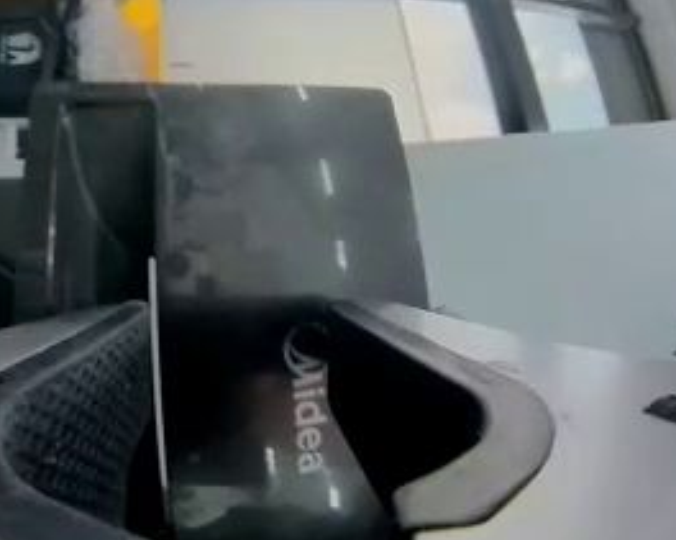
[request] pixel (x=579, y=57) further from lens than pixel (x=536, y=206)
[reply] Yes
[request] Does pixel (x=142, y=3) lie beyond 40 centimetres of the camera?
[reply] Yes
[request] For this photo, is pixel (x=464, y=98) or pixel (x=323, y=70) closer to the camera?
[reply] Pixel (x=323, y=70)
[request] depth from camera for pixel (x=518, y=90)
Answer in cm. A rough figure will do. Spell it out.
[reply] One hundred ninety-nine centimetres
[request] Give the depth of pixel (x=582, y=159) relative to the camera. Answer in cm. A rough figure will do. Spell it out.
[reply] One hundred eighty-six centimetres
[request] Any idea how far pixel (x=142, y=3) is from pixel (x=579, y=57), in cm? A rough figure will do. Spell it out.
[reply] Two hundred ninety-five centimetres
